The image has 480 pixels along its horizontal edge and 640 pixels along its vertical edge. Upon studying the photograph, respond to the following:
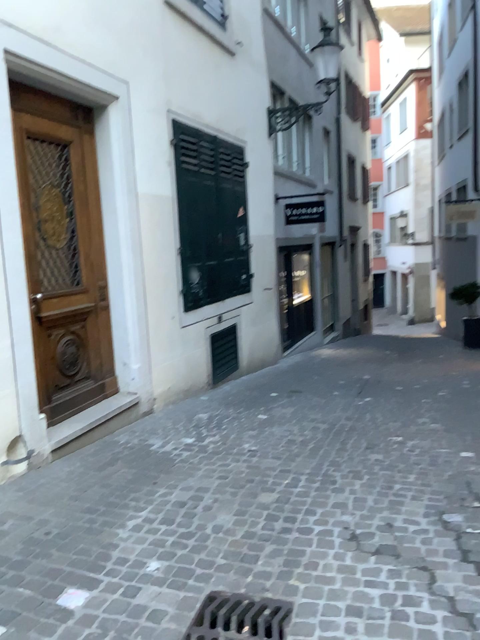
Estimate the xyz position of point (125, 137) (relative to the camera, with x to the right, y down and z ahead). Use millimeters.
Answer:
(-1000, -1540, 4684)

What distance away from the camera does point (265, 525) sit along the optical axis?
275cm

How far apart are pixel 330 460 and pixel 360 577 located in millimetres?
1419

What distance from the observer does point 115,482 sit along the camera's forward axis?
3.31m

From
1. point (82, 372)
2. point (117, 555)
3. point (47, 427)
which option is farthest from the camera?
point (82, 372)

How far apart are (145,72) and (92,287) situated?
2.00 metres

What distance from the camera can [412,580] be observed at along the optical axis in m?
2.20

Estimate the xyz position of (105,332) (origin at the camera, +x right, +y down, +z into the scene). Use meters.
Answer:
(-1.19, 0.17, 4.75)

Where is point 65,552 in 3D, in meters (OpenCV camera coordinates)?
(-0.82, 1.14, 2.53)

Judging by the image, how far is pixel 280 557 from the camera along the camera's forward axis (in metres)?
2.46

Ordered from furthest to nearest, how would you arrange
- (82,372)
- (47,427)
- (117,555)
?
(82,372) > (47,427) > (117,555)

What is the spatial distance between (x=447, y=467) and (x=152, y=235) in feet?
10.4

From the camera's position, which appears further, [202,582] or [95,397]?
[95,397]

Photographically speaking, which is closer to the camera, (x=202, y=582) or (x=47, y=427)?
(x=202, y=582)

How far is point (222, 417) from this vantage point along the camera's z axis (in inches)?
190

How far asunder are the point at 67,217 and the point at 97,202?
18.4 inches

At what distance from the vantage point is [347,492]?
310 centimetres

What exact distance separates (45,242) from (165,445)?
1.77 metres

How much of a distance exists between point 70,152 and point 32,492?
2600 mm

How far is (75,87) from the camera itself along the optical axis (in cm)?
404

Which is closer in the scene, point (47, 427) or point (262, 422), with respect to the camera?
point (47, 427)

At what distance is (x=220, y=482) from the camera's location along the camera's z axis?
10.8 ft

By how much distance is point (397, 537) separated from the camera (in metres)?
2.55
